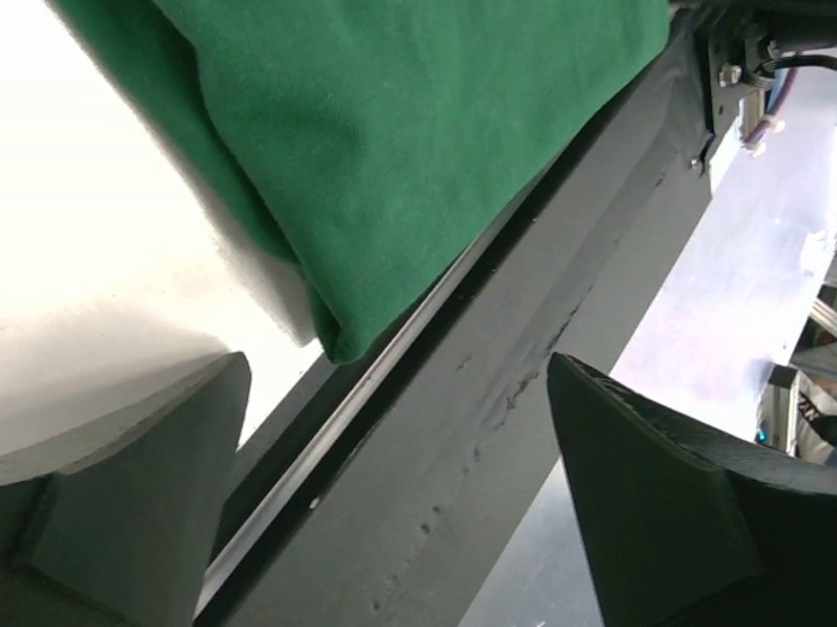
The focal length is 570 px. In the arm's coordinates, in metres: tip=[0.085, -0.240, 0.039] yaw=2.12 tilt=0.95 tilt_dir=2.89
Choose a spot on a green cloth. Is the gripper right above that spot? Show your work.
Green cloth: pixel (372, 138)
Where the gripper would land: (360, 352)
Error right in the image ≈ -0.001 m
Error up in the image ≈ 0.057 m
Image right, in the arm's axes = (cos(yaw), sin(yaw)) = (cos(2.12), sin(2.12)) = (-0.522, 0.853)
Image up, in the arm's axes = (-sin(yaw), cos(yaw)) = (-0.853, -0.522)
Move = error right · image right + error up · image up = -0.001 · (-0.522, 0.853) + 0.057 · (-0.853, -0.522) = (-0.048, -0.031) m
New position = tip + move = (0.085, -0.240) + (-0.048, -0.031) = (0.037, -0.271) m
Distance to move = √((-0.048)² + (-0.031)²) = 0.057 m
Lined up (within 0.02 m)? 0.057 ≥ 0.02, so no
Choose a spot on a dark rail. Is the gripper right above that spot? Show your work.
Dark rail: pixel (512, 351)
Where the gripper would land: (360, 352)
Error right in the image ≈ 0.103 m
Error up in the image ≈ -0.033 m
Image right, in the arm's axes = (cos(yaw), sin(yaw)) = (cos(2.12), sin(2.12)) = (-0.522, 0.853)
Image up, in the arm's axes = (-sin(yaw), cos(yaw)) = (-0.853, -0.522)
Move = error right · image right + error up · image up = 0.103 · (-0.522, 0.853) + (-0.033) · (-0.853, -0.522) = (-0.026, 0.105) m
New position = tip + move = (0.085, -0.240) + (-0.026, 0.105) = (0.059, -0.135) m
Distance to move = √((-0.026)² + 0.105²) = 0.108 m
Lined up (within 0.02 m)? 0.108 ≥ 0.02, so no
